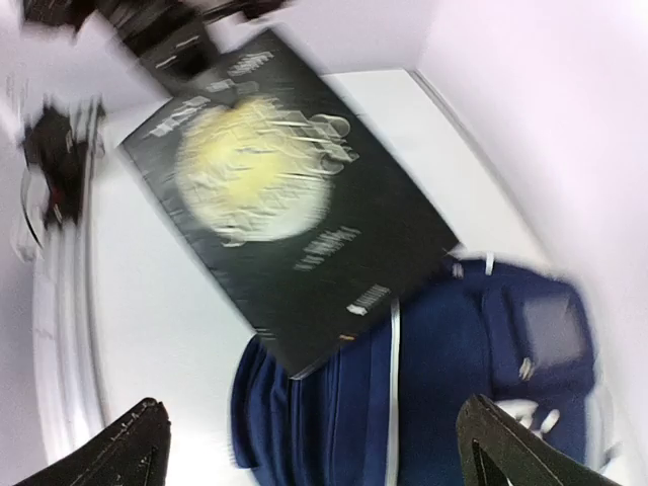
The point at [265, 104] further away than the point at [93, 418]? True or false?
false
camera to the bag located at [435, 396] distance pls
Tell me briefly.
The depth of the bag located at [435, 396] is 28.4 cm.
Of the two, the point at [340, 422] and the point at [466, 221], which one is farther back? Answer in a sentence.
Comparing the point at [466, 221] and the point at [340, 422], the more distant object is the point at [466, 221].
